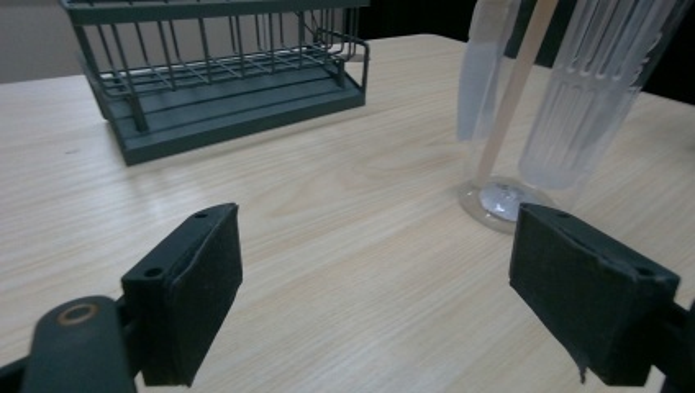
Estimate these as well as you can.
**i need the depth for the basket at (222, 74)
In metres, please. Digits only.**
0.324

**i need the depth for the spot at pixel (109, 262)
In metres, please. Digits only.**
0.179

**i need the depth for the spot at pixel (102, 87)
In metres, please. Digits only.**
0.235

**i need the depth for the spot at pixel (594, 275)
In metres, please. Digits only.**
0.070

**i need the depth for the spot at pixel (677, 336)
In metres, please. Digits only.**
0.059

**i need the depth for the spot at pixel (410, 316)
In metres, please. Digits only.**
0.164

